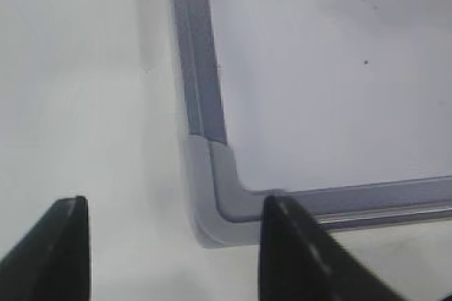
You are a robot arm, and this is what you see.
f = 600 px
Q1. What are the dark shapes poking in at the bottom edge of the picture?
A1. Gripper fingers

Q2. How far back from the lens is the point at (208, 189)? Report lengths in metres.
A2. 0.259

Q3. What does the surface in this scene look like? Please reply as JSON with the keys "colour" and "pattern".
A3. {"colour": "whitish", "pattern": "mostly plain"}

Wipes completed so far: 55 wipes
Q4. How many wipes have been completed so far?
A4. So far, 55 wipes have been completed.

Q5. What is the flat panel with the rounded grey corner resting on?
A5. It is resting on a pale, whitish surface.

